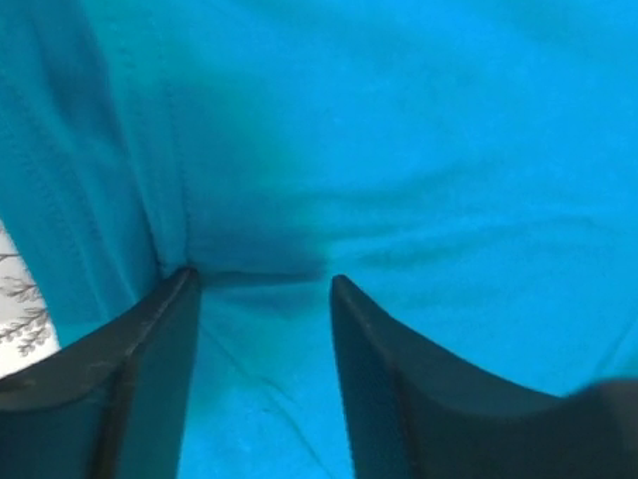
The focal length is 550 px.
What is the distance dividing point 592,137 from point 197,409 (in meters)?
0.144

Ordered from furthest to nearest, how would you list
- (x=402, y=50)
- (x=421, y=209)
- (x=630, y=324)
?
(x=630, y=324)
(x=421, y=209)
(x=402, y=50)

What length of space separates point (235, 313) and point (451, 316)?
71mm

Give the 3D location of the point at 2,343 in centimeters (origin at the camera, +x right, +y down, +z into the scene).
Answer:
(-8.6, 2.8, 14.3)

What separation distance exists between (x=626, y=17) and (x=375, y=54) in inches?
2.79

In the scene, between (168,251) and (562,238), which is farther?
(562,238)

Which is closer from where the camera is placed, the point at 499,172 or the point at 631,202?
the point at 499,172

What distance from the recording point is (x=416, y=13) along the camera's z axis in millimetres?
133

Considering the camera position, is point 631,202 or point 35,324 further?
point 631,202

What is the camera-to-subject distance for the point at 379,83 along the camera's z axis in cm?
13.9

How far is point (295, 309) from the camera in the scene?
165 mm

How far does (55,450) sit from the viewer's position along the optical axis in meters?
0.050

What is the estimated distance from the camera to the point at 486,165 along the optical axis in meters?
0.161

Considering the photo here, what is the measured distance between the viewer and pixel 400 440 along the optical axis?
0.225 ft

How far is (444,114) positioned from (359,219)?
3.6 cm

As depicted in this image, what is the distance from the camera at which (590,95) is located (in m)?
0.160

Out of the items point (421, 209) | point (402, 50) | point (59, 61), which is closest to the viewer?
point (59, 61)

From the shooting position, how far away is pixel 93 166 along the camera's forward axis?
0.415 feet

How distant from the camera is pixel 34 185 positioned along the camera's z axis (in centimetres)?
12.4

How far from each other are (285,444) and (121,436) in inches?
5.06

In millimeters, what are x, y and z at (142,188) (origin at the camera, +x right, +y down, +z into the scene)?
(-43, -13, 132)

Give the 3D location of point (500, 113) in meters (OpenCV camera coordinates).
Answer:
(0.049, -0.034, 0.154)

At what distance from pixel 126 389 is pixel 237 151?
7.5 centimetres
